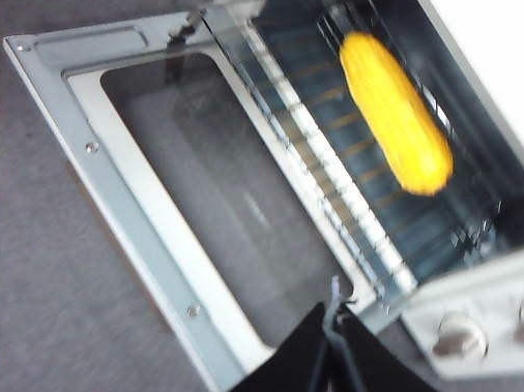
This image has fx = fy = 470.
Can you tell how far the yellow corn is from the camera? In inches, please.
13
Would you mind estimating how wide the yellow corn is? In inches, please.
2
